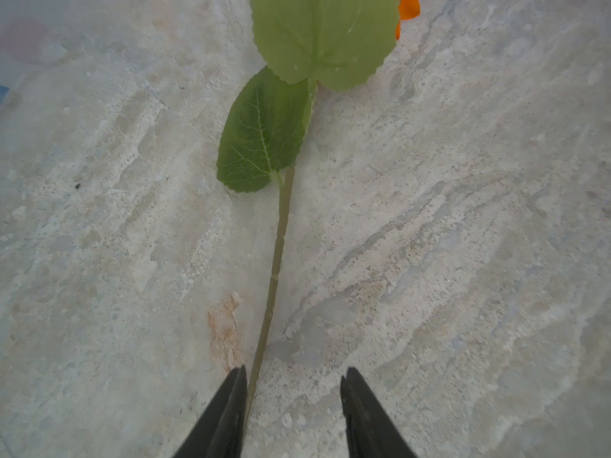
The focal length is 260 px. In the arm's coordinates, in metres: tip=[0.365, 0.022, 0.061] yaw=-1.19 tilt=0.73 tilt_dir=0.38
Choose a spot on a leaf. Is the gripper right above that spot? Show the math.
Leaf: at (324, 39)
Spot straight below the gripper: (291, 358)
Offset right in the picture ≈ 0.016 m
Offset up in the picture ≈ 0.144 m
Picture right, in the arm's axes = (cos(yaw), sin(yaw)) = (cos(-1.19), sin(-1.19)) = (0.372, -0.928)
Picture up, in the arm's axes = (-sin(yaw), cos(yaw)) = (0.928, 0.372)
Move = offset right × picture right + offset up × picture up = 0.016 × (0.372, -0.928) + 0.144 × (0.928, 0.372) = (0.140, 0.039) m
Goal = tip + move = (0.365, 0.022) + (0.140, 0.039) = (0.505, 0.061) m
Length of the move = √(0.140² + 0.039²) = 0.145 m
Lined up (within 0.02 m)? 0.145 ≥ 0.02, so no
